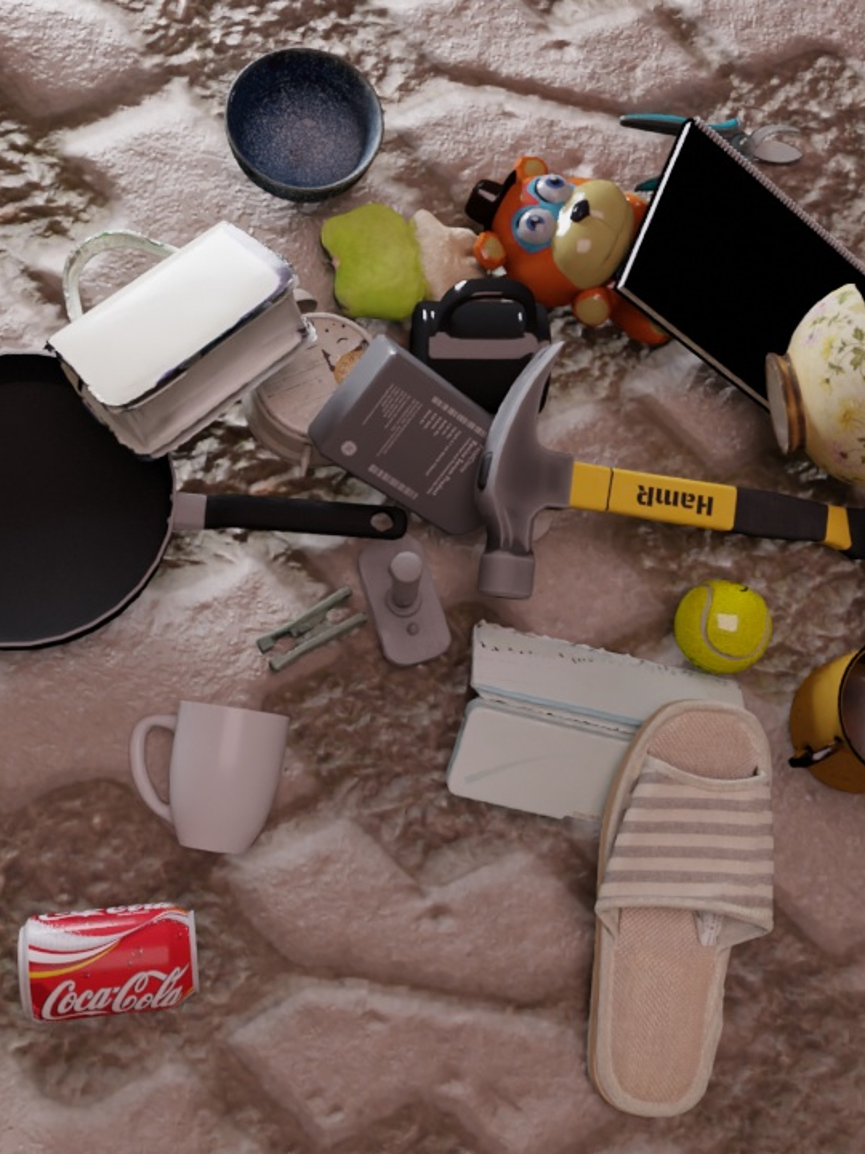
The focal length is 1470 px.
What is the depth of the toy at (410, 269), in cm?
106.2
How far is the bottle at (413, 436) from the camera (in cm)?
99.3
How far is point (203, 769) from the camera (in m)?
0.909
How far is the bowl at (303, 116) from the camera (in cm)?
106.4
